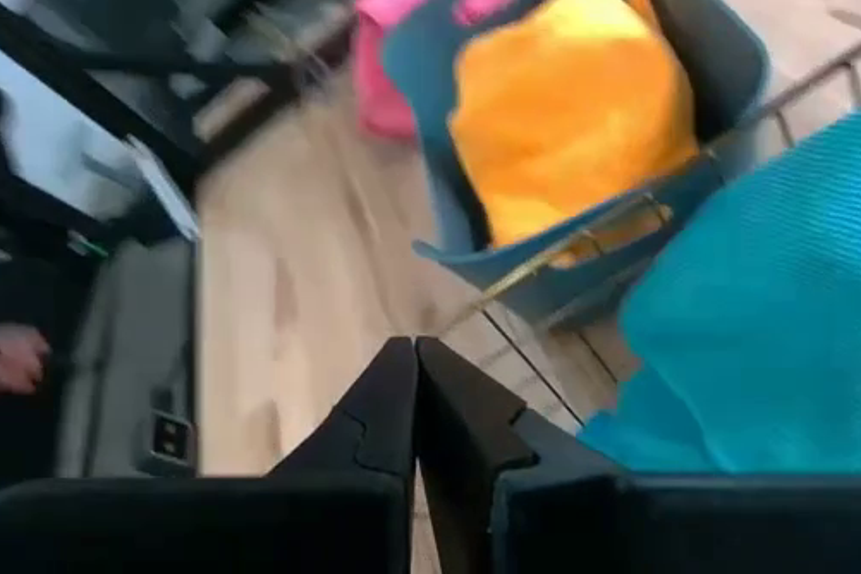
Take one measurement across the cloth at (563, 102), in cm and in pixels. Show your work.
True size ~ 13.7 cm
Endpoints: (458, 151), (671, 52)
Apparent size = sqrt((671 - 458)**2 + (151 - 52)**2) = 235 px
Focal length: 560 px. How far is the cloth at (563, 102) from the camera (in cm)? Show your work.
Distance from the camera = focal length * true size / apparent size = 560 * 13.7 / 235 = 32.6 cm
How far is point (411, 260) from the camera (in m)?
0.475
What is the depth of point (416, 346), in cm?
10.1
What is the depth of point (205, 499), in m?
0.035
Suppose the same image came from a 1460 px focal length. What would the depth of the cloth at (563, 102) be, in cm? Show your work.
Distance from the camera = focal length * true size / apparent size = 1460 * 13.7 / 235 = 85.1 cm
